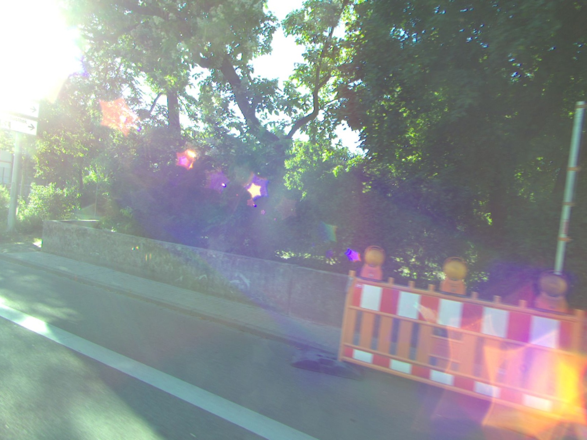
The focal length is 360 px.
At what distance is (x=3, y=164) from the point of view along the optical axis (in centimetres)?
6490

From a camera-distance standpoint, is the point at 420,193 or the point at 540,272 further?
the point at 420,193

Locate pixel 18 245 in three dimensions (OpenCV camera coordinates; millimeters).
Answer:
(-7459, 671, 9662)

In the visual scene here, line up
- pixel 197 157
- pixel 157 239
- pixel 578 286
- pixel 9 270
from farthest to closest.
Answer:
1. pixel 197 157
2. pixel 157 239
3. pixel 9 270
4. pixel 578 286

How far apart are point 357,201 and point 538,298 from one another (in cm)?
326

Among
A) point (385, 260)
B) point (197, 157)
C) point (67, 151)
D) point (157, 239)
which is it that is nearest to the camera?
point (385, 260)

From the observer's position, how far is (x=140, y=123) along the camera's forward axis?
52.2 ft

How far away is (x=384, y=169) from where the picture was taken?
6.57 metres

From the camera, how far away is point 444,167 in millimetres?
6872

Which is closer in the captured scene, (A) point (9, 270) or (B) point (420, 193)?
(B) point (420, 193)

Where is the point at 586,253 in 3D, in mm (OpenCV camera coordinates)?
(4193, 470, 5256)

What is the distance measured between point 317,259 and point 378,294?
337 centimetres

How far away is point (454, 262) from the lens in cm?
667

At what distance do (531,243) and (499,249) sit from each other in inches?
31.2

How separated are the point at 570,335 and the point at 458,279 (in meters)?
7.90

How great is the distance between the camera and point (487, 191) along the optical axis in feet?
26.9

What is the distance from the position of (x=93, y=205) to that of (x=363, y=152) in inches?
1191

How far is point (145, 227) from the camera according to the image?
8.69m

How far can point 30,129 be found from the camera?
38.3 feet

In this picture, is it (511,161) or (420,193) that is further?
(511,161)

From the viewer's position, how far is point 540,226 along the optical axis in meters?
5.80

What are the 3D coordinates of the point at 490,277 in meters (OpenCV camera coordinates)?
(3.64, 1.02, 6.75)

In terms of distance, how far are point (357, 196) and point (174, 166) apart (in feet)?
17.0
